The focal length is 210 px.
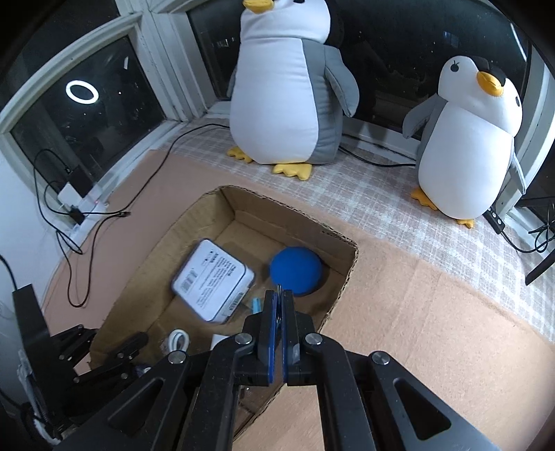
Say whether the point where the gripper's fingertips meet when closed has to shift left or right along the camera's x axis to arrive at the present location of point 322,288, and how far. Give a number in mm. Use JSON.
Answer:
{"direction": "right", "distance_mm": 42}

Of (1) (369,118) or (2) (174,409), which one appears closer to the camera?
(2) (174,409)

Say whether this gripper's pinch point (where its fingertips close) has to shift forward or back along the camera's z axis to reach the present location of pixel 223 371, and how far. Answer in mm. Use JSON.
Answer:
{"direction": "back", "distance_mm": 69}

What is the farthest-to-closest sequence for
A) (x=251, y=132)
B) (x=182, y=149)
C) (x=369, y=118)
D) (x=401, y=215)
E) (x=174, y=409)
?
(x=182, y=149) → (x=369, y=118) → (x=251, y=132) → (x=401, y=215) → (x=174, y=409)

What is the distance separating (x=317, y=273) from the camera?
0.648 feet

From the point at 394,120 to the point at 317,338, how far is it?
362mm

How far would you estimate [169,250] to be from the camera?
0.21 metres

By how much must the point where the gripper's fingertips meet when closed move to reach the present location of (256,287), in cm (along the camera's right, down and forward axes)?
(-2.4, 1.1, 8.6)

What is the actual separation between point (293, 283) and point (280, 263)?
24 millimetres

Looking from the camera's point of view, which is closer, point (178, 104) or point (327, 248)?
point (327, 248)

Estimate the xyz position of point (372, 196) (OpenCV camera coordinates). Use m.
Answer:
(0.125, -0.058, 0.261)

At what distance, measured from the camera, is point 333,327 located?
189 mm

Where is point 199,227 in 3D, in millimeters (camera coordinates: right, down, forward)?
(-89, -16, 230)

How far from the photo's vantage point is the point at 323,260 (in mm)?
212

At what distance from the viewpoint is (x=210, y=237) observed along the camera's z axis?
0.25m

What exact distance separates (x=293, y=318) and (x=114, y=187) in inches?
20.98

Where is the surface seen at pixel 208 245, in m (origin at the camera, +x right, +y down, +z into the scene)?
(-0.073, 0.005, 0.216)

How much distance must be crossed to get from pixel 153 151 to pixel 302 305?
0.49 meters

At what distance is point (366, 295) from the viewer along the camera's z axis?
7.83 inches

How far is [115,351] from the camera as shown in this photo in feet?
0.49

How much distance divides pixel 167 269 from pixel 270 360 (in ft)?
0.61

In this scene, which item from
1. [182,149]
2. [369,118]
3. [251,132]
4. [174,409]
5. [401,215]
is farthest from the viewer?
[182,149]

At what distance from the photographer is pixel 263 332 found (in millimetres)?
83

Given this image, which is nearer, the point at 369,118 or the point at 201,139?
the point at 369,118

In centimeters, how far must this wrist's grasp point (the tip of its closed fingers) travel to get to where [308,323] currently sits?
3.9

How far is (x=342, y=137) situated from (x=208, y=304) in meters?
0.33

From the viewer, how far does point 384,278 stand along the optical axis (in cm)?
20.3
